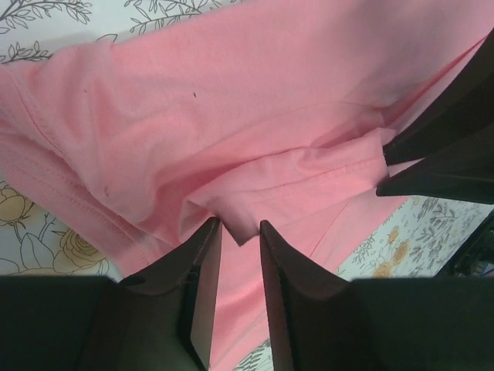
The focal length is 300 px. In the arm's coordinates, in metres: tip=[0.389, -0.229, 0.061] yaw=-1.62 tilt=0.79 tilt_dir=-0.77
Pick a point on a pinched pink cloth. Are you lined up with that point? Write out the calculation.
Pinched pink cloth: pixel (241, 224)
Where the gripper would land if lowered vertically: (232, 221)
Error right in the picture ≈ 0.004 m
Error up in the picture ≈ -0.002 m
Picture right, in the arm's axes = (cos(yaw), sin(yaw)) = (cos(-1.62), sin(-1.62)) = (-0.049, -0.999)
Picture up, in the arm's axes = (-sin(yaw), cos(yaw)) = (0.999, -0.049)
Move = error right * picture right + error up * picture up = 0.004 * (-0.049, -0.999) + (-0.002) * (0.999, -0.049) = (-0.002, -0.004) m
Goal = tip + move = (0.389, -0.229) + (-0.002, -0.004) = (0.387, -0.233) m
Distance to move = sqrt((-0.002)^2 + (-0.004)^2) = 0.004 m
Lined up (within 0.02 m)? 0.004 < 0.02, so yes
